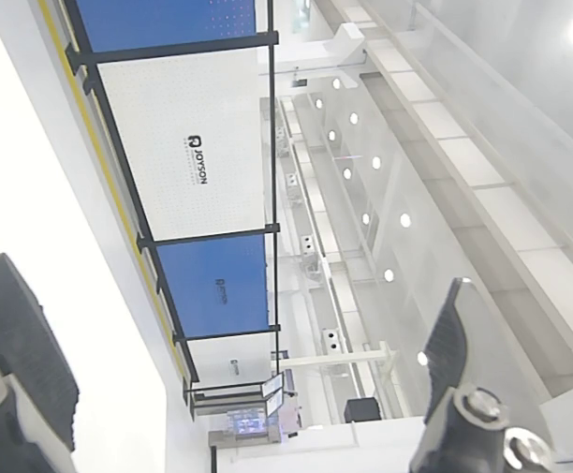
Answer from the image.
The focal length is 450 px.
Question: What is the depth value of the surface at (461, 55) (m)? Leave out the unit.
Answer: 5.28

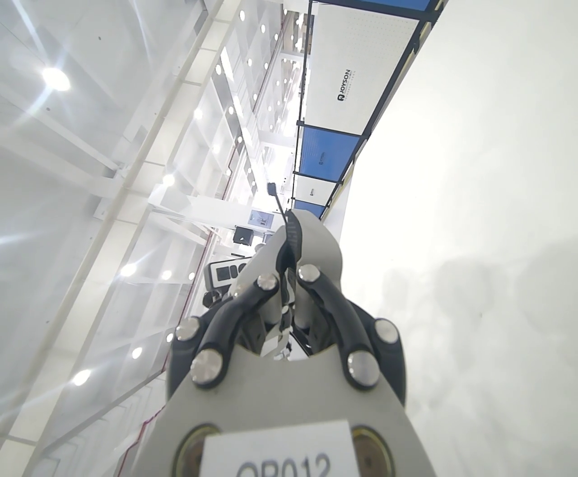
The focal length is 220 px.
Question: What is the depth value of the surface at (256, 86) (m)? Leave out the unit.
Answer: 7.36

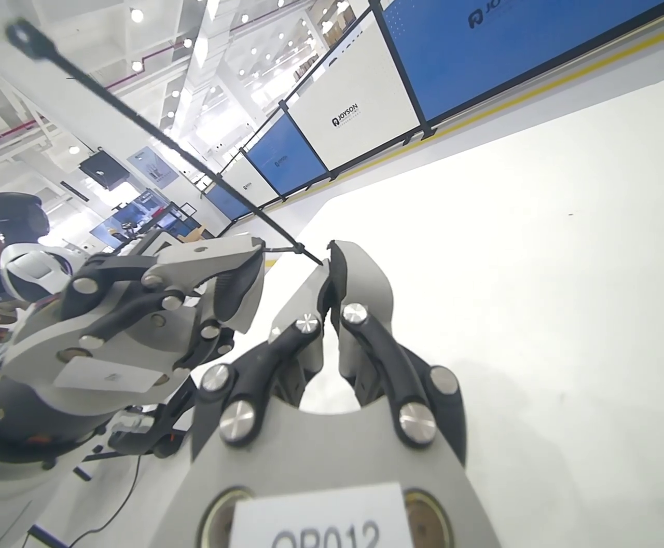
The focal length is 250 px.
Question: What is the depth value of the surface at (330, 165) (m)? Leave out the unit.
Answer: 2.83

